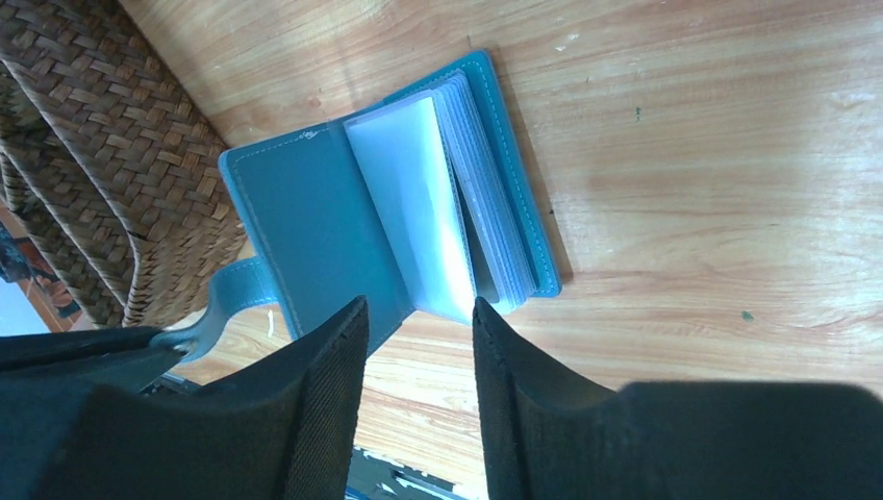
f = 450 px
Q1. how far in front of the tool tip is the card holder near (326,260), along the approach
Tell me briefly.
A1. Estimated 3.4 cm.

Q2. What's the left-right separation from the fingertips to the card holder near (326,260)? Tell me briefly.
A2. About 4.0 cm left.

